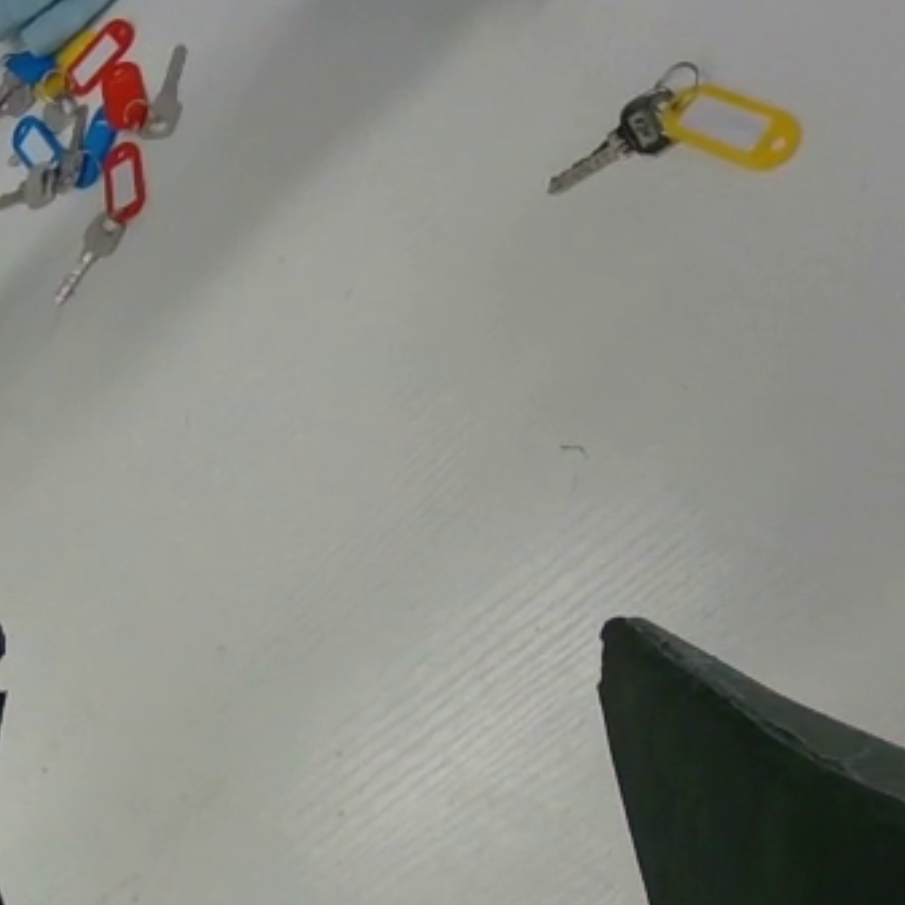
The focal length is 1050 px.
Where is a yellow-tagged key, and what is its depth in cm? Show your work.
Location: (734, 127)
Edges: (720, 158), (744, 98)
Span in pixels = √((744 − 720)² + (158 − 98)²) = 65 px
Real span ≈ 2.3 cm
Distance = focal length × real span ÷ span in pixels = 1050 × 2.3 ÷ 65 = 37.2 cm
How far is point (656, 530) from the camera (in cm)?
33.9
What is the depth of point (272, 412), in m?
0.439
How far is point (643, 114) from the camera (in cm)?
38.0
